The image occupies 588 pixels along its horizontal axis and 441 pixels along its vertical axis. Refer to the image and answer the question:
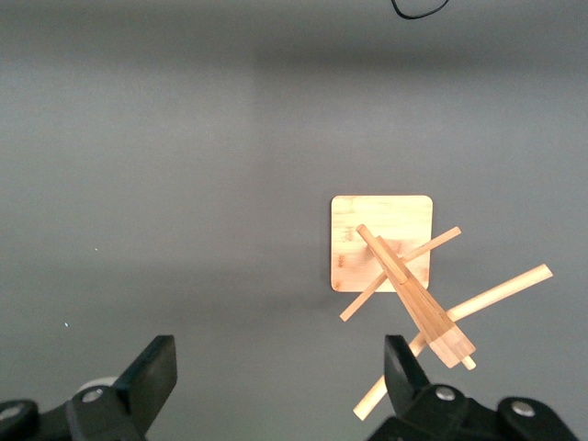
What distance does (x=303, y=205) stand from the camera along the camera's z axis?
58.8 centimetres

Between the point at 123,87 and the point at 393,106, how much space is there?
43.6 cm

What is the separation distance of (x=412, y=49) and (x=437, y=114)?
107mm

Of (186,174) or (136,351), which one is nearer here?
(186,174)

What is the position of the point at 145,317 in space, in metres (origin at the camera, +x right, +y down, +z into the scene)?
(-0.269, 0.170, 0.631)

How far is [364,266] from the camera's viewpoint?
58.9 cm

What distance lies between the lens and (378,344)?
616mm

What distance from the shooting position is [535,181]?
1.847 ft

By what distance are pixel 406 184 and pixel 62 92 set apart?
0.58 metres

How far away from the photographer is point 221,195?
592 mm

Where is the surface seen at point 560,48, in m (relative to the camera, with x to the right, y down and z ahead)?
(0.399, -0.262, 0.532)

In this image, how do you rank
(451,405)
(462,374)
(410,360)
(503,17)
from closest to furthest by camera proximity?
(451,405) < (410,360) < (503,17) < (462,374)

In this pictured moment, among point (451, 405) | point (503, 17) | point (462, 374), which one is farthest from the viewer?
point (462, 374)

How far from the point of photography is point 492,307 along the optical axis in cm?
59.7

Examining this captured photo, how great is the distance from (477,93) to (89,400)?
0.61 meters

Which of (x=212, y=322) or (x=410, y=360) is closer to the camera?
(x=410, y=360)

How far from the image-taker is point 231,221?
23.54 inches

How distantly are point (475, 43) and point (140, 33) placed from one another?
0.52m

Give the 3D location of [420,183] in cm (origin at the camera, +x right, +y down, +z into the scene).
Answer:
(19.9, -6.2, 57.3)

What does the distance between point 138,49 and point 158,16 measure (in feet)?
0.20

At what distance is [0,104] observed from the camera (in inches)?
23.17

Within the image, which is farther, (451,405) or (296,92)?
(296,92)

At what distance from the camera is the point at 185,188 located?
59.3 cm
